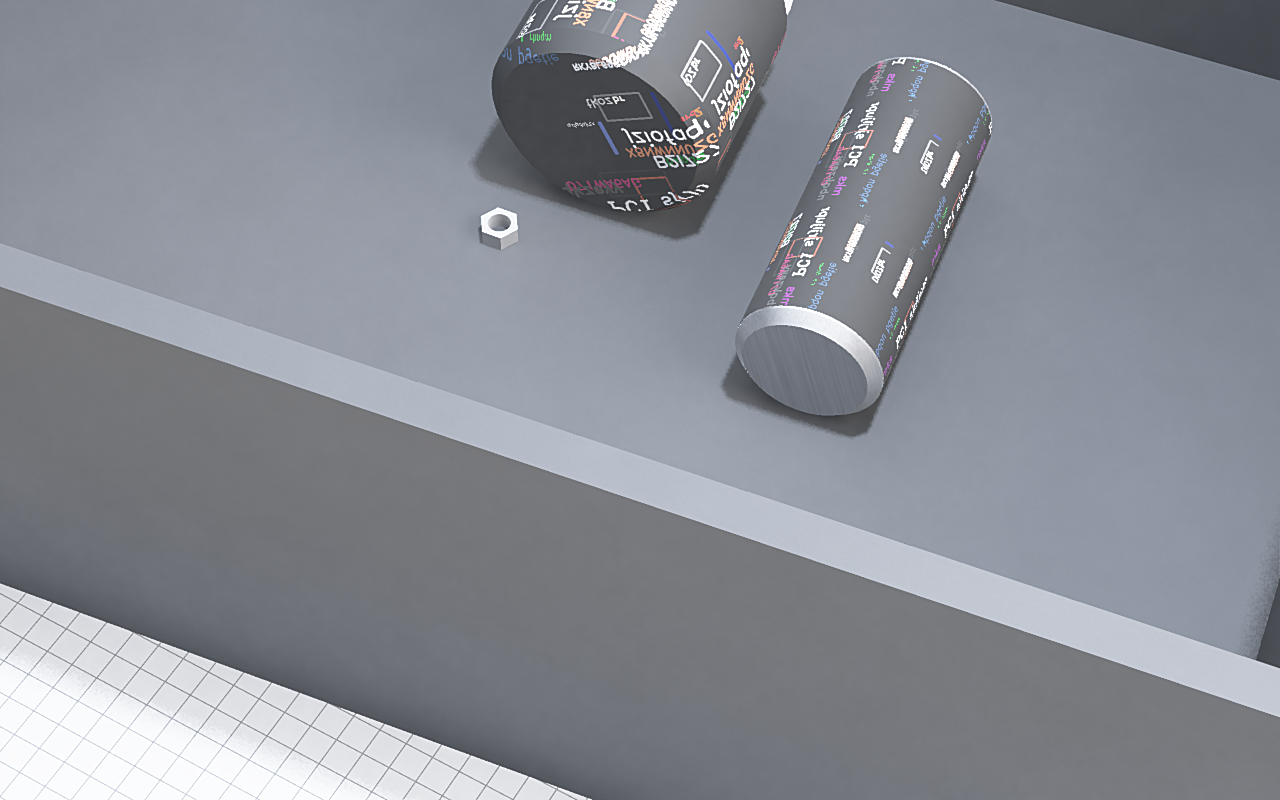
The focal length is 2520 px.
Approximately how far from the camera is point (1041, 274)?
914 millimetres

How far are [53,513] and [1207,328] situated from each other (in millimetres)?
407

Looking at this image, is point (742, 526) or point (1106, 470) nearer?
point (742, 526)

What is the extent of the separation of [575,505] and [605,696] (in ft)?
0.305

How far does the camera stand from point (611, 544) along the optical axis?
669 millimetres

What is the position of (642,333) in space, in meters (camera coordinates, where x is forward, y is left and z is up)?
(0.895, -0.001, 0.024)

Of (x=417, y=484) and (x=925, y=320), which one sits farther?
(x=925, y=320)

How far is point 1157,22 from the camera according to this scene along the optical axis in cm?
97.6

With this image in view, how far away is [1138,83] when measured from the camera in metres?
0.973

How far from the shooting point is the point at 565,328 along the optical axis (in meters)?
0.896

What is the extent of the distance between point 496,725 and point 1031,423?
0.739 feet

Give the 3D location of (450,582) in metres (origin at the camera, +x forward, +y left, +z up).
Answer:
(0.717, 0.054, -0.052)

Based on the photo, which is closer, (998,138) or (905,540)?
(905,540)

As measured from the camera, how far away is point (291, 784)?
31.02 inches

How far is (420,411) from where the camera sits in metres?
0.664

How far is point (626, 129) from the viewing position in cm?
88.5

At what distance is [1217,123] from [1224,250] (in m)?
0.064
